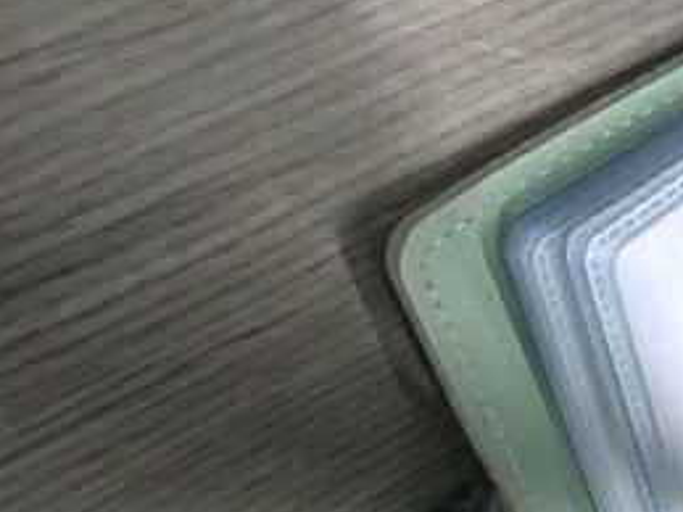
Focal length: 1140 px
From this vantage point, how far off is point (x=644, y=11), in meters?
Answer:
0.131
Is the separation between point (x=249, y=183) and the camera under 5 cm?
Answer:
Nope
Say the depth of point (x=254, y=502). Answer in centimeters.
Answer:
13.6
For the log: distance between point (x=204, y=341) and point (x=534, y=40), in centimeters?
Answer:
4.8
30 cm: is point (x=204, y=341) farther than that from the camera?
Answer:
Nope
